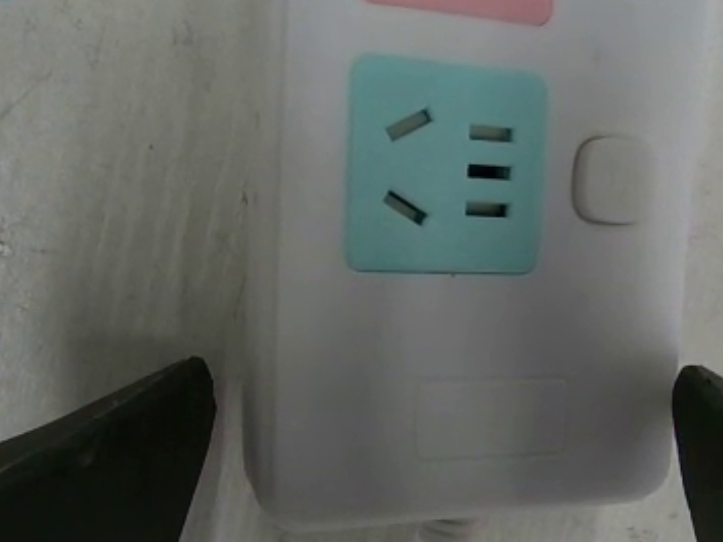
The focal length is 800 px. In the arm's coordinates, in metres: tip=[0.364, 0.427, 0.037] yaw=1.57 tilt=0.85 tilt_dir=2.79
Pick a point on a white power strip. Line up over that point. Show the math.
White power strip: pixel (474, 179)
Spot straight below the gripper: (438, 382)
Gap right in the picture ~ 0.000 m
Gap up in the picture ~ 0.037 m
Picture right, in the arm's axes = (cos(yaw), sin(yaw)) = (cos(1.57), sin(1.57)) = (0.001, 1.000)
Picture up, in the arm's axes = (-sin(yaw), cos(yaw)) = (-1.000, 0.001)
Move = gap right * picture right + gap up * picture up = 0.000 * (0.001, 1.000) + 0.037 * (-1.000, 0.001) = (-0.037, 0.000) m
New position = tip + move = (0.364, 0.427) + (-0.037, 0.000) = (0.327, 0.427) m
Distance to move = sqrt((-0.037)**2 + 0.000**2) = 0.037 m
Lined up before moving (within 0.02 m)? 0.037 >= 0.02, so no
